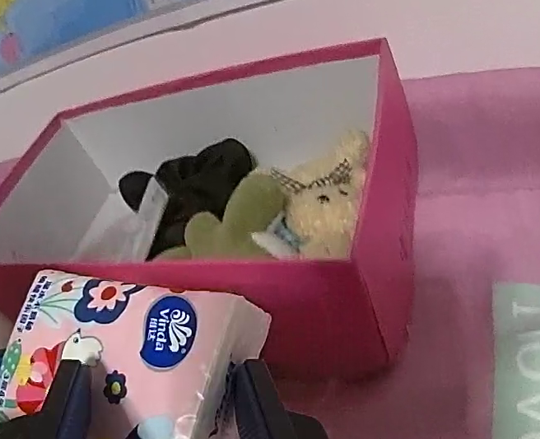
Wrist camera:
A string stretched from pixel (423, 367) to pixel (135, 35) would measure 30.3 cm.
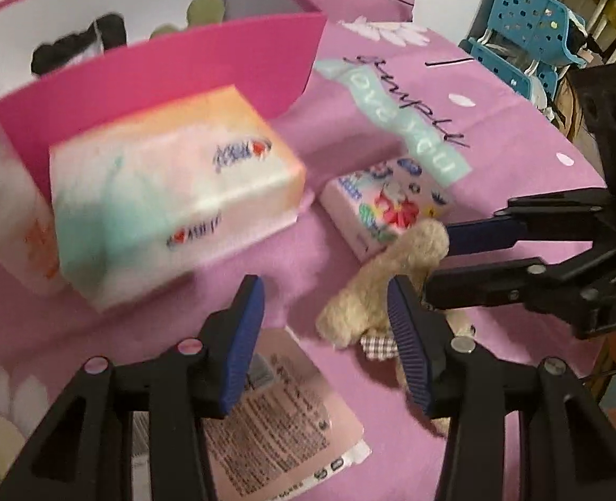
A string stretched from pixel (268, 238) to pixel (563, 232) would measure 17.1 cm.
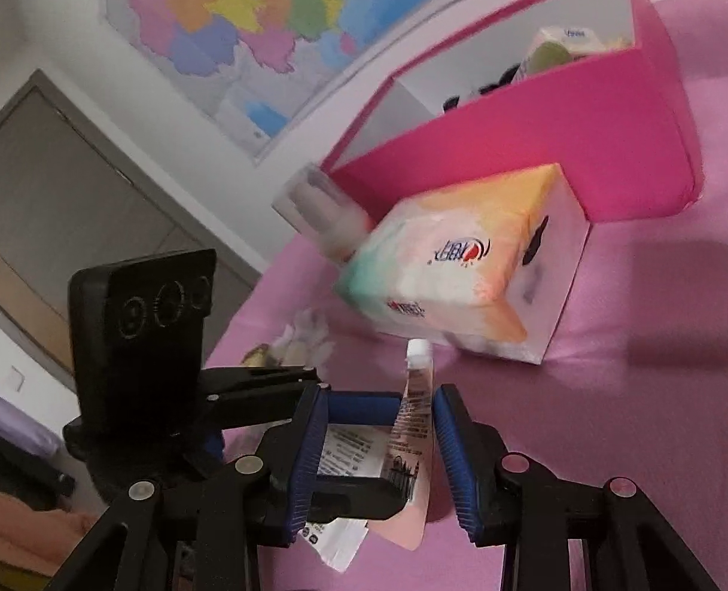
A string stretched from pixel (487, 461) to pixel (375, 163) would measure 18.4 cm.
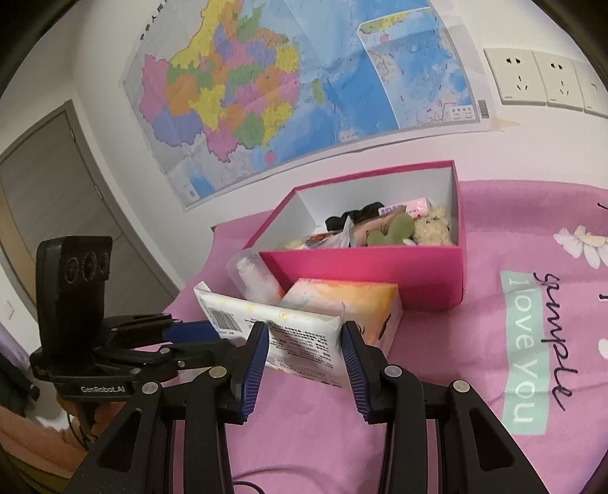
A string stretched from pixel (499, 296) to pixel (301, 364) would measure 19.6 cm.
